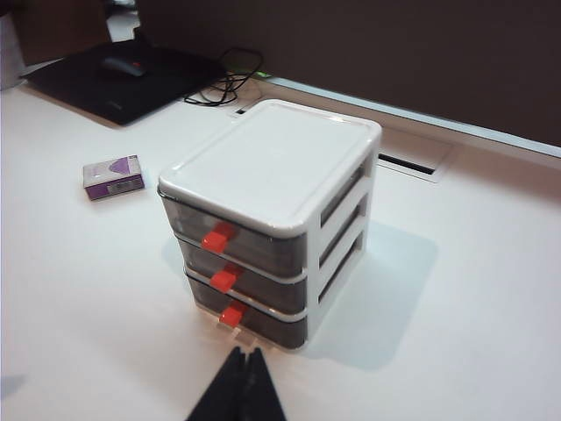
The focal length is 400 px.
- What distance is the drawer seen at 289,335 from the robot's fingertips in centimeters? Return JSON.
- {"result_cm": 26.6}
